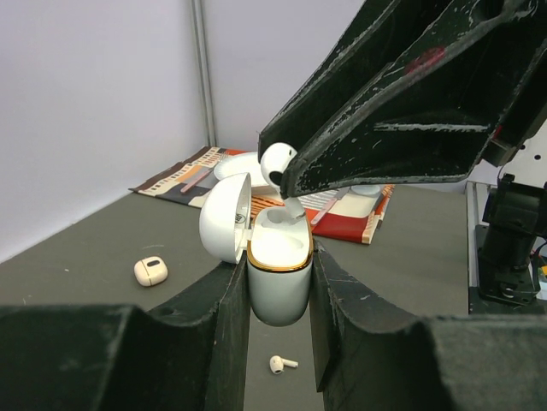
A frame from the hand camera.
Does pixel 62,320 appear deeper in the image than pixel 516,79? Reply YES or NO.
NO.

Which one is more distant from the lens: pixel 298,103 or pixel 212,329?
pixel 298,103

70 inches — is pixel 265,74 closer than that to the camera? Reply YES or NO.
YES.

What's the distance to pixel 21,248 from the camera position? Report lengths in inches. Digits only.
23.7

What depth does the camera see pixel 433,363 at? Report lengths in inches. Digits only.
1.2

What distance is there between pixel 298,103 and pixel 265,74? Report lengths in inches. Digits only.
32.4

